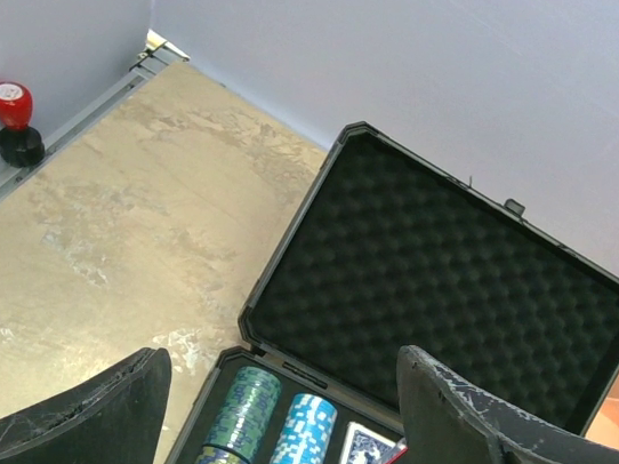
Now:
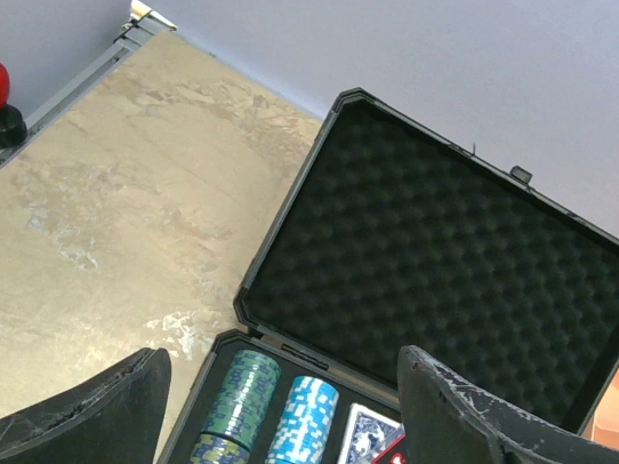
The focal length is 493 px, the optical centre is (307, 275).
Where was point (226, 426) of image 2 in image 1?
[229, 439]
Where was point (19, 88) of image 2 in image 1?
[41, 111]
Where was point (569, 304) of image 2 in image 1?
[559, 332]
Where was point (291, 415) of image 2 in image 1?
[291, 431]
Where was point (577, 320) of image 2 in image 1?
[567, 347]
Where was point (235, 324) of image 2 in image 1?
[239, 341]
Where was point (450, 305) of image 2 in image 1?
[446, 330]
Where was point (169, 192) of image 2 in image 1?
[178, 214]
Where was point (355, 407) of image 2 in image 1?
[353, 425]
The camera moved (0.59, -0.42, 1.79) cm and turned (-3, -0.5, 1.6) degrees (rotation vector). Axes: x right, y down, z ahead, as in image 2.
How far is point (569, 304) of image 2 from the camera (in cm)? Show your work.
In image 1: (559, 332)
Lens distortion: small
Without the rotation = (559, 332) rotated by (3, 0.5, -1.6) degrees = (564, 299)
Disparity in x = 564 - 569 = -5 px, too small to triangulate
Estimated depth: about 44.5 cm
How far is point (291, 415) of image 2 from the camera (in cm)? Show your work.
In image 1: (291, 431)
Lens distortion: small
Without the rotation = (291, 431) rotated by (3, 0.5, -1.6) degrees = (299, 403)
Disparity in y = 403 - 415 = -12 px
Pixels from centre = 403 - 275 = 128 px
Depth = (focal length * move down - pixels from centre * move ahead) / disparity = (493 * (-0.42) - 128 * 1.79) / (-12) = (-207.06 - 229.12) / (-12) = -436.18 / (-12) = 36.3 cm
